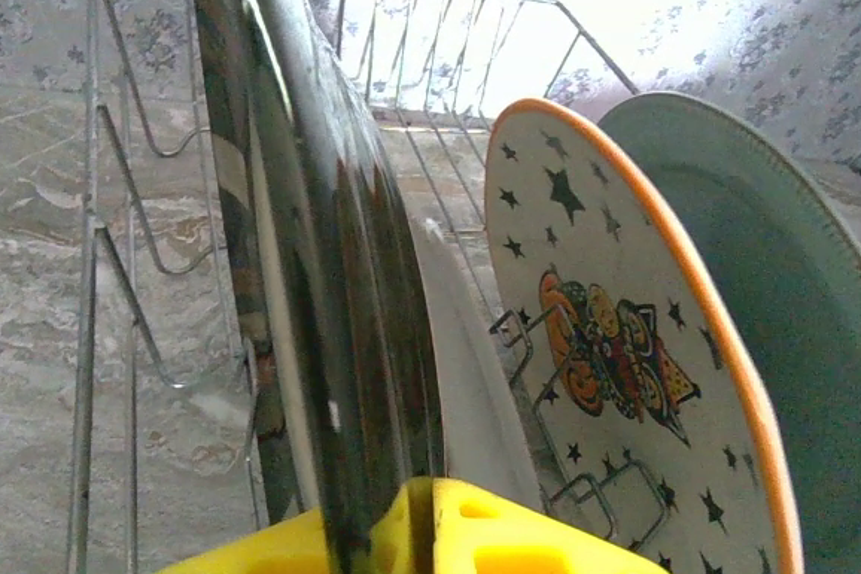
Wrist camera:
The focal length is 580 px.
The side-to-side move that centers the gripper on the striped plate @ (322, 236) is 8 millimeters to the left.
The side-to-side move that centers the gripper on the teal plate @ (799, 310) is 122 millimeters to the right.
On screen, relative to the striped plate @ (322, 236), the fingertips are lower.
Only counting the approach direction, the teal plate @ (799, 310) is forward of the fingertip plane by 88 millimeters.
